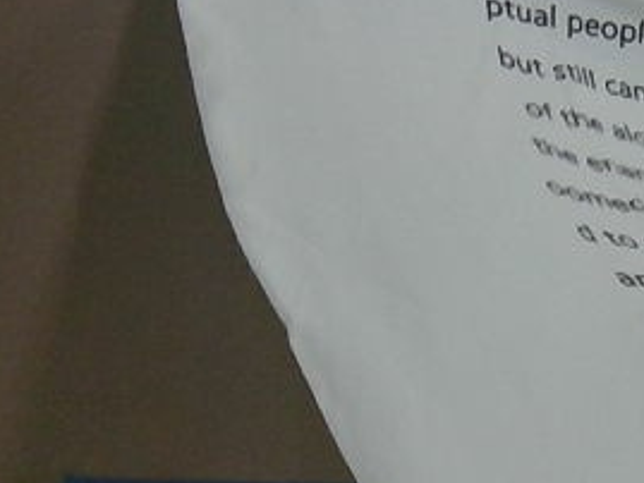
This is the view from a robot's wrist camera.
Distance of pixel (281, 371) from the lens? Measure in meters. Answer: About 0.391 meters
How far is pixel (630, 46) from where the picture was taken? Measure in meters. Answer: About 0.372 meters
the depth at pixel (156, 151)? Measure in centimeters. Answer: About 38.6 centimeters
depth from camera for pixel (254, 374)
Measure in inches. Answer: About 15.4 inches
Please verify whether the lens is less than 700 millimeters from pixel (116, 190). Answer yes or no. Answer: Yes
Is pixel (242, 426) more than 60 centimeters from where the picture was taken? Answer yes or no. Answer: No
